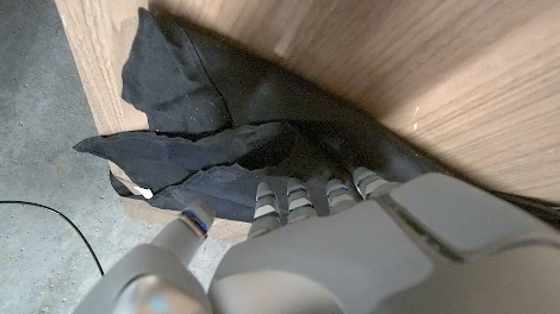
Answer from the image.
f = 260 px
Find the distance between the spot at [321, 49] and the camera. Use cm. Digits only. 13.7
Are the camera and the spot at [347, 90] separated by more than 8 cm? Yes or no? yes
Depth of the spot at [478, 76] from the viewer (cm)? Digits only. 13.9
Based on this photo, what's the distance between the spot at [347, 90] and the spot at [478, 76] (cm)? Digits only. 6.3
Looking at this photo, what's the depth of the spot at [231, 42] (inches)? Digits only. 5.2
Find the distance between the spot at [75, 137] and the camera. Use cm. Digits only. 77.8
